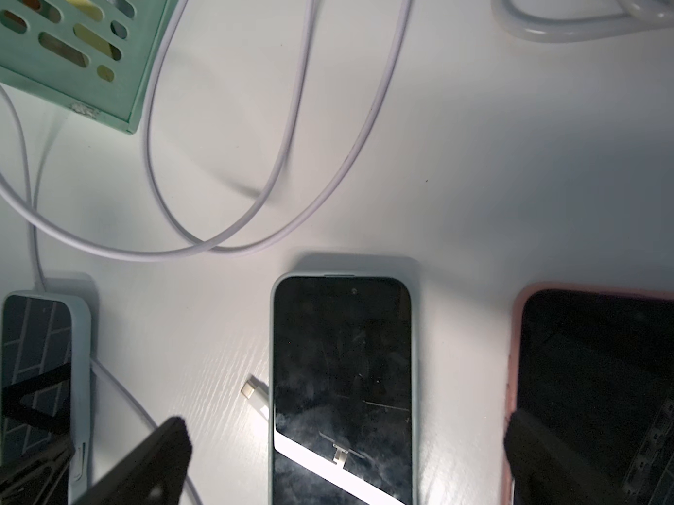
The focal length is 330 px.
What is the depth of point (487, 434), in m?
0.152
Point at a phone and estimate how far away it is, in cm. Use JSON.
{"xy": [342, 379], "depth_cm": 16.4}
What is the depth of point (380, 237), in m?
0.169
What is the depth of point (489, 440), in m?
0.151
